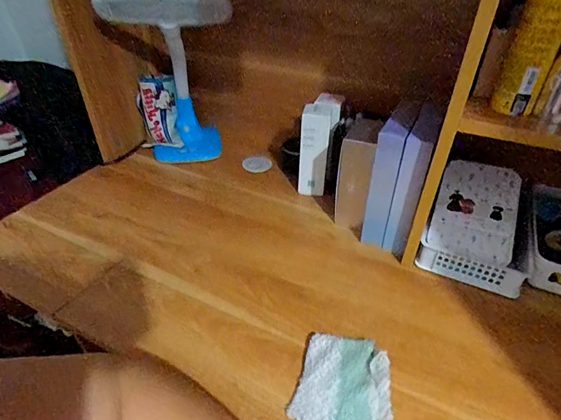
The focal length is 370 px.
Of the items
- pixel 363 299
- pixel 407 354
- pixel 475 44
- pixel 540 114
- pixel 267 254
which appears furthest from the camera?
pixel 267 254

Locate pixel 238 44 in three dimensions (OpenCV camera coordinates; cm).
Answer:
(-7.5, -29.6, 66.3)

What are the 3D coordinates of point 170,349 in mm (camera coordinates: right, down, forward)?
(-139, 177, 470)

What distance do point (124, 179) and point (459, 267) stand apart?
64.2cm

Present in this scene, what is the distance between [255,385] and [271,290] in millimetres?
143

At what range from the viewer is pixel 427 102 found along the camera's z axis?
2.321 ft

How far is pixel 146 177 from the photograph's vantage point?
77.0cm

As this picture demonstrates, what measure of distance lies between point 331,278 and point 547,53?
38.0 cm

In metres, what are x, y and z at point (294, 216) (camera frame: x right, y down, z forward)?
(0.025, 0.011, 0.674)

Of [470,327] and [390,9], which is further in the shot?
[390,9]

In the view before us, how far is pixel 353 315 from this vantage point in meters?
0.513

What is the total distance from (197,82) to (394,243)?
0.498 m

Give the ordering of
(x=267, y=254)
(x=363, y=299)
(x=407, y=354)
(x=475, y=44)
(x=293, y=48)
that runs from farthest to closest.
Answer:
(x=293, y=48) > (x=267, y=254) > (x=363, y=299) > (x=407, y=354) > (x=475, y=44)

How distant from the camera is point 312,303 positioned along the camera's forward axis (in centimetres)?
52.8

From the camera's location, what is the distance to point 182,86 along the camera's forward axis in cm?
80.6

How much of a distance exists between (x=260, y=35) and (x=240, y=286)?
44.5cm

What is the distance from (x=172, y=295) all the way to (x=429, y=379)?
35.6cm

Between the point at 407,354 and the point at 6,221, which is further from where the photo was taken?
the point at 6,221

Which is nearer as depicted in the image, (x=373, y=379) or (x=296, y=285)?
(x=373, y=379)

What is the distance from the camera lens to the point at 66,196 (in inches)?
28.21

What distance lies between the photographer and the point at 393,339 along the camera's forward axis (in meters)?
0.481

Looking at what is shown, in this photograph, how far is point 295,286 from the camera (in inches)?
21.70

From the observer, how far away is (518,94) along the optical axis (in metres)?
0.408
